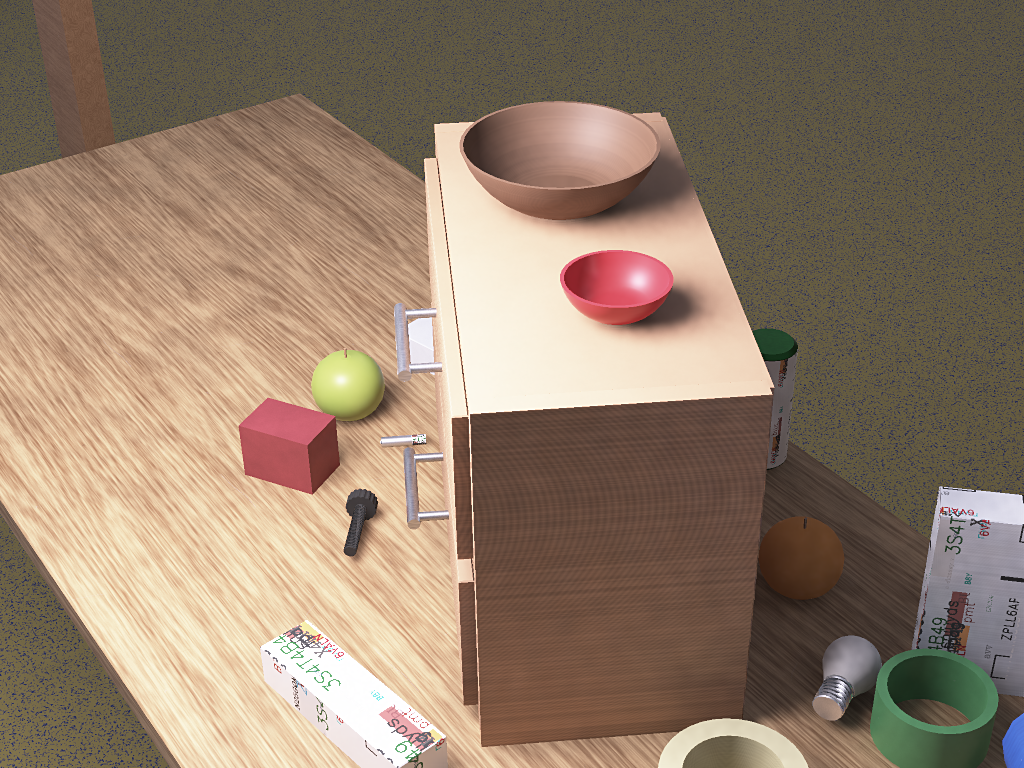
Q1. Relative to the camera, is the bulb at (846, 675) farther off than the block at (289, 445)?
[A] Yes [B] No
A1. [B]

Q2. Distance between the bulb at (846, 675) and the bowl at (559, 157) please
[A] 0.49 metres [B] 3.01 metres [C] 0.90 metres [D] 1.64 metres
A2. [A]

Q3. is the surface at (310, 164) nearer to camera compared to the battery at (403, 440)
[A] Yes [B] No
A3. [B]

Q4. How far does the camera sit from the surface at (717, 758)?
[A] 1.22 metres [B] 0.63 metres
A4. [A]

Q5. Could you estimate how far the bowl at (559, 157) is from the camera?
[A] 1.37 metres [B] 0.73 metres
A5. [A]

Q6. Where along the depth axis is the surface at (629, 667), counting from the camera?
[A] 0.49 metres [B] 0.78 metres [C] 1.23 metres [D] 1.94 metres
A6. [C]

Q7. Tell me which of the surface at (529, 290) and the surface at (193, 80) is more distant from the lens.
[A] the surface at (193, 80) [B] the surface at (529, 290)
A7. [A]

